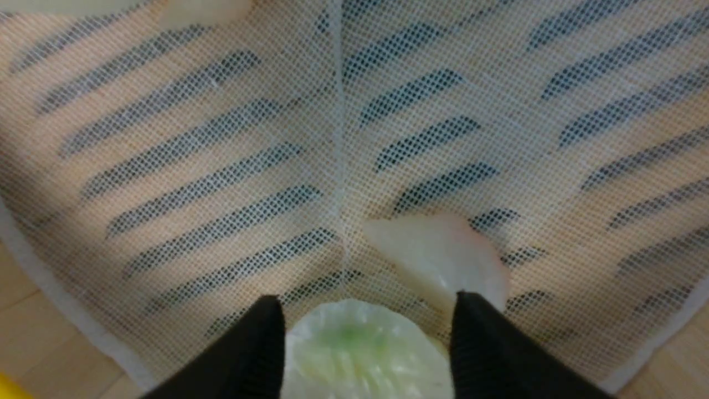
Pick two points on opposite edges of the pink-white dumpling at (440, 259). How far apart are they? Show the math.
True size ~ 2.3 cm
Endpoints: (411, 289), (472, 228)
Size in pixels = sqrt((472 - 411)**2 + (289 - 228)**2) = 86 px
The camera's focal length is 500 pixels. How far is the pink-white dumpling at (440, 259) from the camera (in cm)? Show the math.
Distance = focal length * true size / size in pixels = 500 * 2.3 / 86 = 13.4 cm
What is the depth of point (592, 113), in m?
0.126
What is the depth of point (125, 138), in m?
0.136
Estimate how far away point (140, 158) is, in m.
0.136
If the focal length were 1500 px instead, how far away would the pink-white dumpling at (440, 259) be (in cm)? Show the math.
Distance = focal length * true size / size in pixels = 1500 * 2.3 / 86 = 40.1 cm
